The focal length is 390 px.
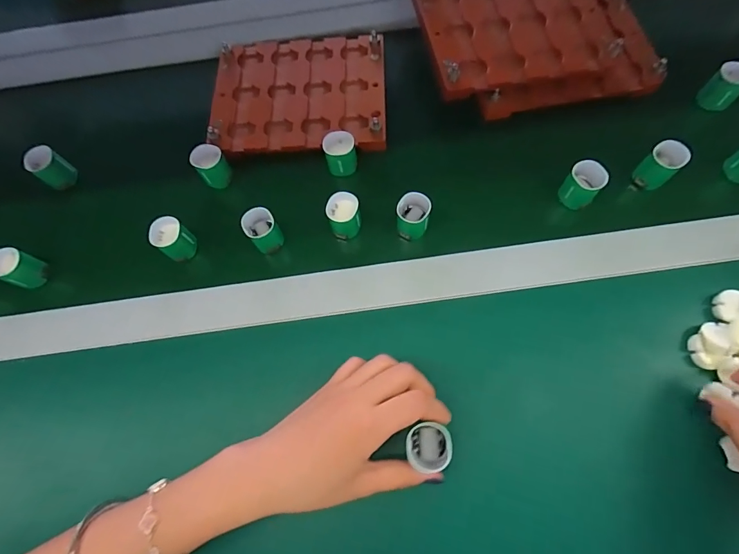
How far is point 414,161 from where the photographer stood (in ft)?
1.393

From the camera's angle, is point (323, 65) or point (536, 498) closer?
point (536, 498)

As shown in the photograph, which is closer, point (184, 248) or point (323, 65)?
point (184, 248)

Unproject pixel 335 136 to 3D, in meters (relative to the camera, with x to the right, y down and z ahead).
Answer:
(-0.034, -0.138, 0.387)

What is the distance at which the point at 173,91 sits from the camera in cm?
58.1

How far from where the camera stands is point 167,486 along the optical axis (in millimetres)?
256

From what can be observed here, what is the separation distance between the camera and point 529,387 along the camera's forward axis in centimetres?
39.3

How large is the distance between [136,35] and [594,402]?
0.653m

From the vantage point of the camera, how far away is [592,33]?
0.405 metres

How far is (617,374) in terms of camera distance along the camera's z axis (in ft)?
1.142

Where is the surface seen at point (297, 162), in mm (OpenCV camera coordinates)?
(-77, -121, 418)

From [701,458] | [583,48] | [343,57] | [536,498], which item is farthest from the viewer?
[343,57]

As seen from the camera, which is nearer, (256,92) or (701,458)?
(701,458)

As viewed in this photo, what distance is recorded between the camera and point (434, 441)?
274mm

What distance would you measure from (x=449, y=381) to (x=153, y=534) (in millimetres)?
289

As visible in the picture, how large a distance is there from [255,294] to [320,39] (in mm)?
310

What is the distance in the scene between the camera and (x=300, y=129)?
0.416 m

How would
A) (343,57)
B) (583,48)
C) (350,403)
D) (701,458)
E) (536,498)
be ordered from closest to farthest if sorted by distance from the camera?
(350,403) < (701,458) < (536,498) < (583,48) < (343,57)

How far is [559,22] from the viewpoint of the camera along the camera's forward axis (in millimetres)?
410

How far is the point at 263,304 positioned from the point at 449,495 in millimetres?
259

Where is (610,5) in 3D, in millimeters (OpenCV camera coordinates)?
(268, -303, 441)

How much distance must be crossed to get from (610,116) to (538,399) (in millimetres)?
299

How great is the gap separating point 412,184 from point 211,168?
0.204 metres
